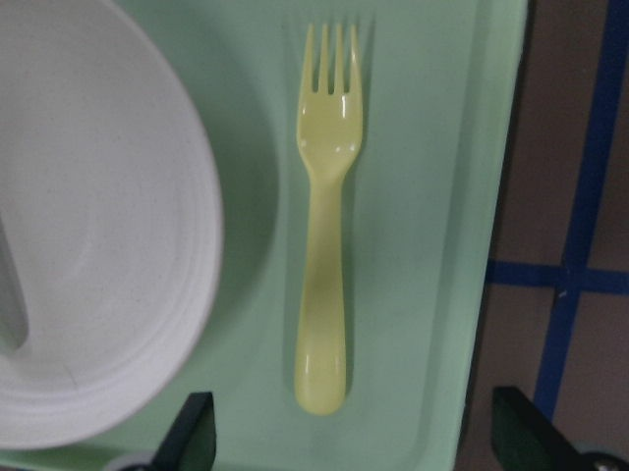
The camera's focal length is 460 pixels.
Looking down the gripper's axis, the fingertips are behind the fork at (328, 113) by 3.1 centimetres.
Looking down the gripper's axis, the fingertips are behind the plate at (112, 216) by 4.0 centimetres.
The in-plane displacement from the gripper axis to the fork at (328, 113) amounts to 0.7 centimetres to the left and 10.4 centimetres up.
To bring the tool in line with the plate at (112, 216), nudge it left.
